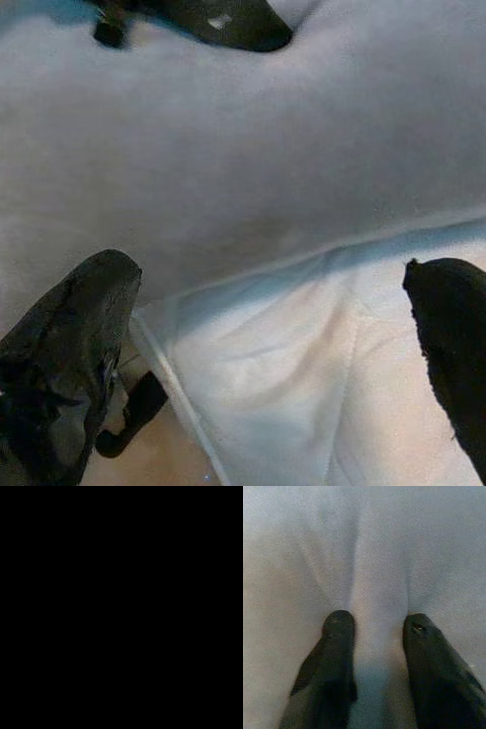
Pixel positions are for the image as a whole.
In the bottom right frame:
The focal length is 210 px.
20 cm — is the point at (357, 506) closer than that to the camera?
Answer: yes
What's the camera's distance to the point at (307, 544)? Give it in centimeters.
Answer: About 10.4 cm.
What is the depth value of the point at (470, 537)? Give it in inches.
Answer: 4.3 in.
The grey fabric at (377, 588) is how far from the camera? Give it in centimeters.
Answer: Its depth is about 9.8 cm.
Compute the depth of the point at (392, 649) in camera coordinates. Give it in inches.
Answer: 3.5 in.
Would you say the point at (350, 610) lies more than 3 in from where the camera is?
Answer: yes
